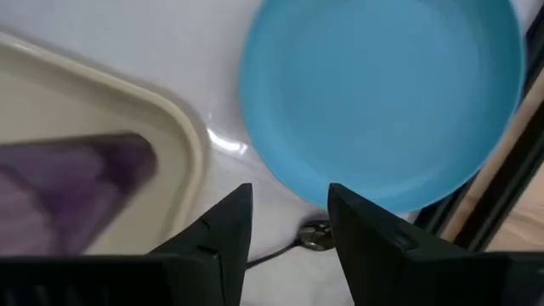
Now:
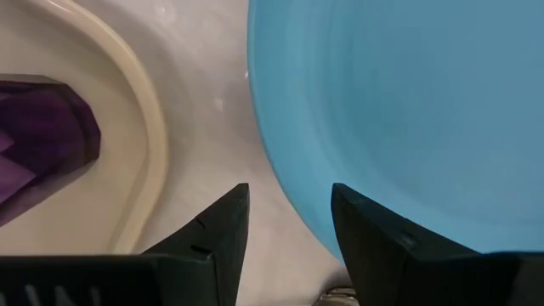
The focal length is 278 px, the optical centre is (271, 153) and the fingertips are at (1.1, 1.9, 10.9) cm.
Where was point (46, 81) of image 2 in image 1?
[128, 132]
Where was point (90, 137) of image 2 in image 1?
[153, 160]
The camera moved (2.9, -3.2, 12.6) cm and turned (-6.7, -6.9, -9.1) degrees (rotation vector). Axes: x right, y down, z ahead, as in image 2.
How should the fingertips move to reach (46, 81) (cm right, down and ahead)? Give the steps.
In image 1: (128, 132)
Lens distortion: small
Without the rotation = (128, 132) rotated by (6.7, 6.9, 9.1) degrees = (173, 82)
Parallax in x = 173 - 46 = 127 px
Pixels from centre = 173 - 271 = -98 px
Depth = (focal length * move right - pixels from centre * move ahead) / parallax = (278 * 2.9 - (-98) * 12.6) / 127 = (806.2 - (-1234.8)) / 127 = 2041 / 127 = 16.1 cm
Right of the camera: about -13.3 cm
Down from the camera: about -4.2 cm
From the fingertips = (right, down, depth) - fingertips = (-13.3, -4.2, 16.1) - (1.1, 1.9, 10.9) = (-14.4, -6.1, 5.2) cm
Between the fingers? no
